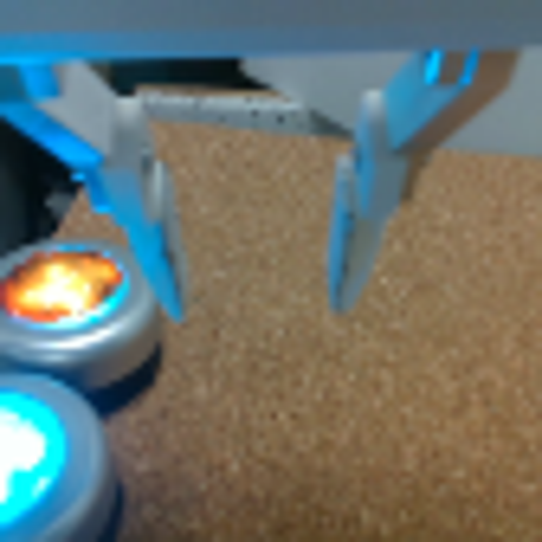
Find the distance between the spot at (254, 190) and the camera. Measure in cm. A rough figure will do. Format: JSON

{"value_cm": 38}

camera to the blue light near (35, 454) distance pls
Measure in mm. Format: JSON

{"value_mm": 192}

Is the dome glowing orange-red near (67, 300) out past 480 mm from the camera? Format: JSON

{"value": false}

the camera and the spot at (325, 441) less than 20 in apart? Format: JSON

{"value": true}

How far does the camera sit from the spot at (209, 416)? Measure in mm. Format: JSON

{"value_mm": 258}

